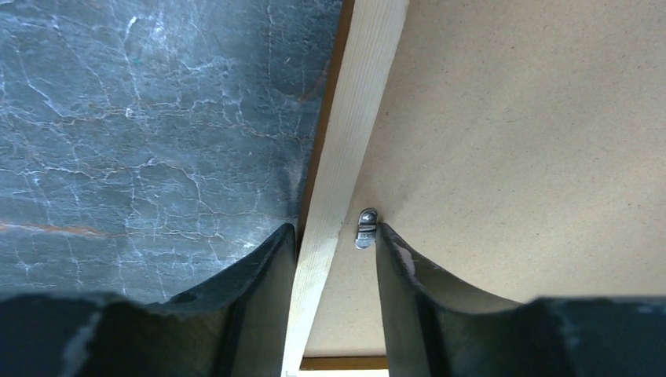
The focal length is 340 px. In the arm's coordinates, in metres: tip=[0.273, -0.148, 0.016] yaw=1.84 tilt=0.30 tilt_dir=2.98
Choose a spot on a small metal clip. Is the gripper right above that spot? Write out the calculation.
Small metal clip: at (366, 232)
Going straight down, the gripper lands at: (334, 232)
Error right in the image: about 0.016 m
Error up in the image: about -0.006 m
Image right, in the arm's axes = (cos(yaw), sin(yaw)) = (cos(1.84), sin(1.84)) = (-0.266, 0.964)
Image up, in the arm's axes = (-sin(yaw), cos(yaw)) = (-0.964, -0.266)
Move = error right * image right + error up * image up = 0.016 * (-0.266, 0.964) + (-0.006) * (-0.964, -0.266) = (0.002, 0.017) m
Target = tip + move = (0.273, -0.148) + (0.002, 0.017) = (0.275, -0.131) m
Length of the move = sqrt(0.002^2 + 0.017^2) = 0.017 m
Lined up (within 0.02 m)? 0.017 < 0.02, so yes
